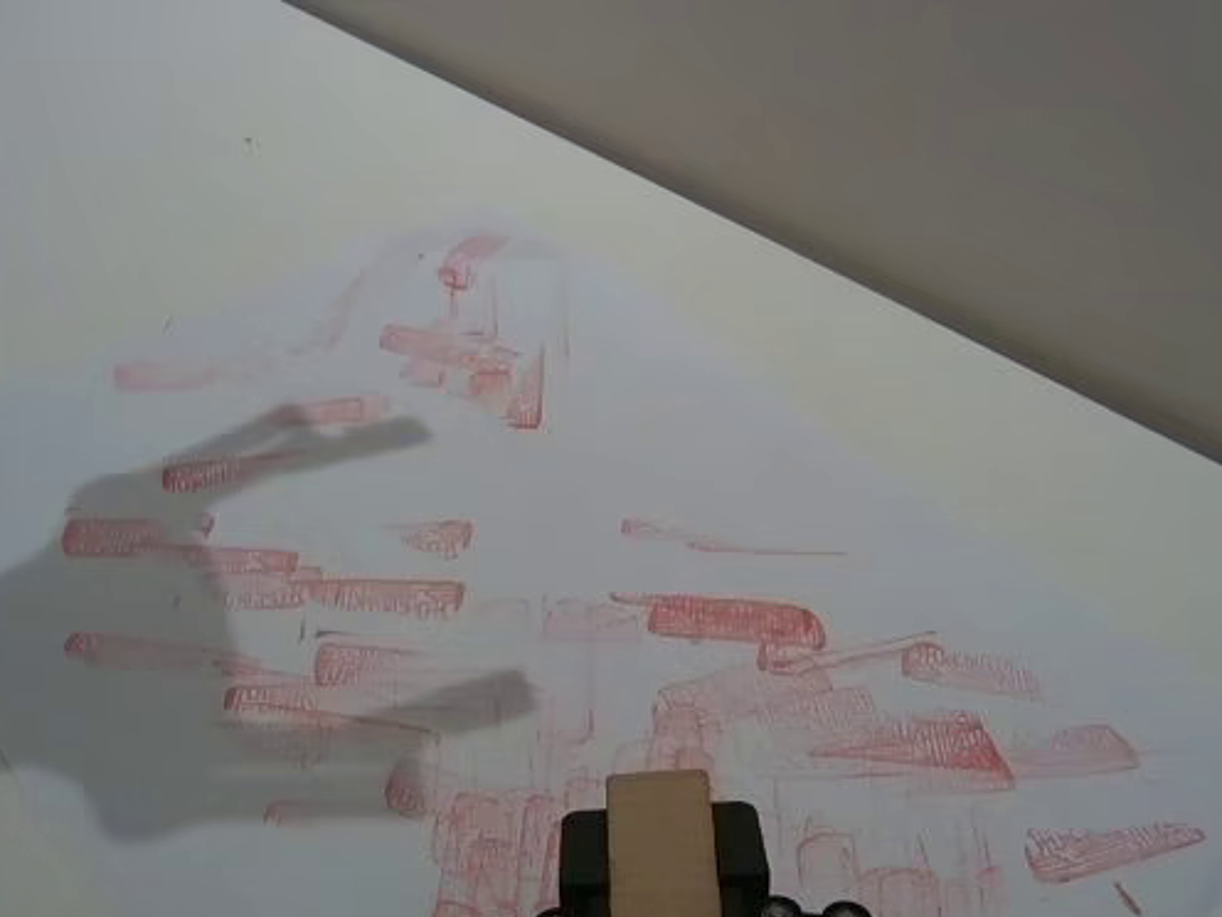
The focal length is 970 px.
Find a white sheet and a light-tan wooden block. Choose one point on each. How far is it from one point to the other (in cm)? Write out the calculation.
White sheet: pixel (316, 496), depth: about 24.3 cm
Light-tan wooden block: pixel (661, 898), depth: about 14.7 cm
Difference in the image plane: about 11.0 cm
Depth difference = 24.3 - 14.7 = 9.6 cm
Total distance = sqrt(difference in the image plane^2 + depth difference^2) = sqrt(11.0^2 + 9.6^2) = 14.6 cm
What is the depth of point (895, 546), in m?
0.254
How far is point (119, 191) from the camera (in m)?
0.320
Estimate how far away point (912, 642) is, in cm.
23.4
